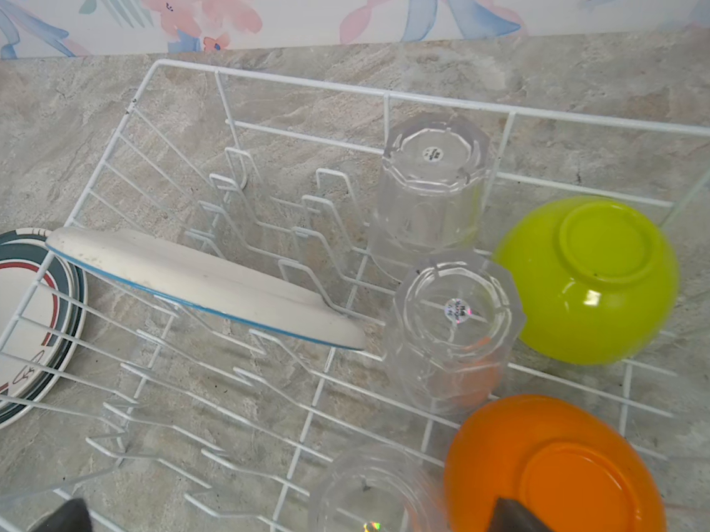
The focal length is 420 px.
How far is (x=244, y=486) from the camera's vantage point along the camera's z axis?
31.3cm

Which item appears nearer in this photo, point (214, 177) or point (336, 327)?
point (336, 327)

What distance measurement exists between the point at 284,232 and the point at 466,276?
8.07 inches

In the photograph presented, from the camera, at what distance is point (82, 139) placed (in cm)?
48.0

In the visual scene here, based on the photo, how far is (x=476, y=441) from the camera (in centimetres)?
26.2

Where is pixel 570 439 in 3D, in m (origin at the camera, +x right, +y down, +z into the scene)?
(0.111, 0.087, 0.240)

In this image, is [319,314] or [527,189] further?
[527,189]

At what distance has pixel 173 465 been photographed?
0.322m

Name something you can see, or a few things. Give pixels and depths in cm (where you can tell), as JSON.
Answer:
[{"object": "lime-green bowl", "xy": [586, 278], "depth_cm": 27.1}, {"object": "dish rack", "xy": [633, 125]}, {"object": "orange bowl", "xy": [561, 486], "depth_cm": 23.0}]

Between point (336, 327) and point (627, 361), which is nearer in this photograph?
point (336, 327)

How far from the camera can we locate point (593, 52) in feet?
1.472

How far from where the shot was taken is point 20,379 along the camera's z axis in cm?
33.9

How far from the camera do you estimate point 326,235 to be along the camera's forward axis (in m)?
0.395

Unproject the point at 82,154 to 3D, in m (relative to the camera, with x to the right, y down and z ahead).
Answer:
(-0.330, -0.127, 0.470)

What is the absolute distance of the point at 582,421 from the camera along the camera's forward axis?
9.77 inches

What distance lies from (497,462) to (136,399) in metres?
0.290

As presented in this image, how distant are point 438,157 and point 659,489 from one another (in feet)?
0.804

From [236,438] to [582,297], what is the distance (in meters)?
0.261
